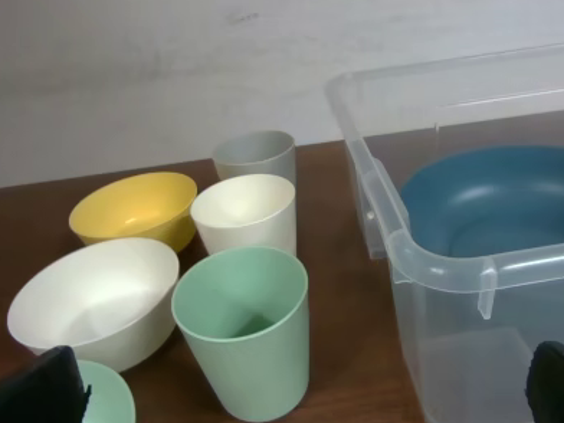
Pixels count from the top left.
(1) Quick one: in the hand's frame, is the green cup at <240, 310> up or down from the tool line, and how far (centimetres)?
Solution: Move the gripper 12.0cm down.
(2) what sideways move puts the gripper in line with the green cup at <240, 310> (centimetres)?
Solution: 4.5cm left.
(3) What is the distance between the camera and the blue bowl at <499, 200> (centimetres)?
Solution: That's 41.2cm.
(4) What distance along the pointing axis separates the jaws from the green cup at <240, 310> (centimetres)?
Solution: 16.7cm ahead.
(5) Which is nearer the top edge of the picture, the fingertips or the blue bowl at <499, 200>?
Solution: The blue bowl at <499, 200> is closer to the top edge than the fingertips.
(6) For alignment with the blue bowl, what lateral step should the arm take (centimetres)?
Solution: Should be 16.6cm right.
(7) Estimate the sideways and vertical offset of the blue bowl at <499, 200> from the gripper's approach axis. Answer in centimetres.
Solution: You'd move 16.6cm right and 10.7cm down.
